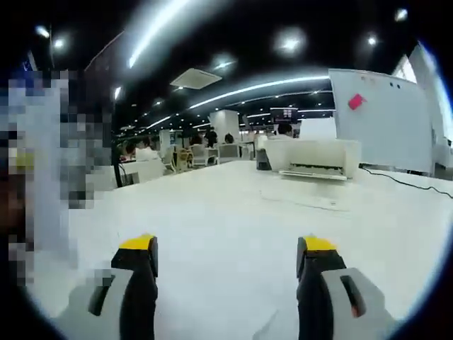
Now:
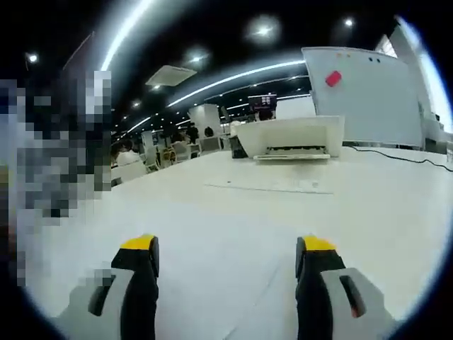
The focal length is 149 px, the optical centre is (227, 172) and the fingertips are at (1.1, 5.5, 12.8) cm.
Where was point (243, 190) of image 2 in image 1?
[264, 201]
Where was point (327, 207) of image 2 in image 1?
[341, 223]
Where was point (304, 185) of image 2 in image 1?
[322, 202]
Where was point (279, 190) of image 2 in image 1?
[299, 204]
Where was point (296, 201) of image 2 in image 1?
[317, 216]
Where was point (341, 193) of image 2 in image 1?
[355, 212]
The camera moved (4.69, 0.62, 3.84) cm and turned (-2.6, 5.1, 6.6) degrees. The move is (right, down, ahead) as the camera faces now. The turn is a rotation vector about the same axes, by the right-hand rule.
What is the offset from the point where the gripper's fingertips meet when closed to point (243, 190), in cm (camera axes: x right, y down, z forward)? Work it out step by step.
Match in image 1: (264, 201)
Lens distortion: too large to triangulate
Depth: about 30.3 cm
Right of the camera = (x - centre x) * depth / focal length = (243 - 227) * 30.3 / 149 = 3.3 cm
Down from the camera = (y - centre y) * depth / focal length = (190 - 172) * 30.3 / 149 = 3.7 cm
From the fingertips = (right, down, depth) - fingertips = (3.3, 3.7, 30.3) - (1.1, 5.5, 12.8) = (2.2, -1.8, 17.5) cm
If I closed now, would that point be between the fingertips? no
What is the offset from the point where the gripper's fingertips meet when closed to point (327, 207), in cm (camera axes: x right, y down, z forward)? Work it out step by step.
Match in image 1: (341, 223)
Lens distortion: too large to triangulate
Depth: about 17.4 cm
Right of the camera: about 14.4 cm
Down from the camera: about 5.1 cm
From the fingertips = (right, down, depth) - fingertips = (14.4, 5.1, 17.4) - (1.1, 5.5, 12.8) = (13.3, -0.4, 4.6) cm
If I closed now, would that point be between the fingertips? no
